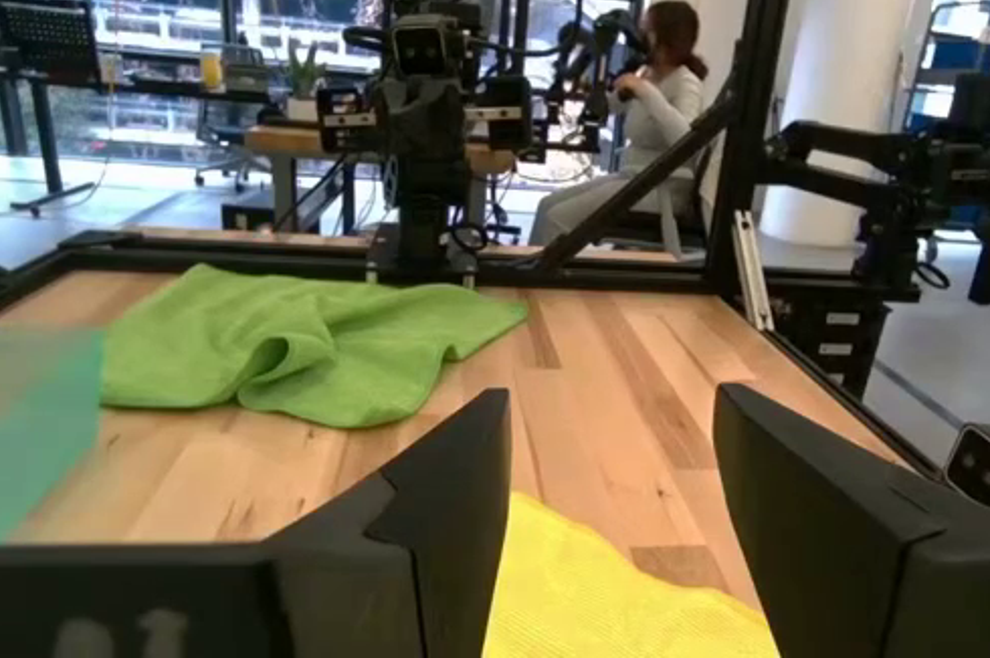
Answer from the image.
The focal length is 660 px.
1. A person stands in front of the camera, facing it. Which of their hands, left or right, is nearer to the green towel near (326, 352)?
right
2. Which vertical rule-of-thirds line is the green towel near (326, 352) nearer to: right or left?
left
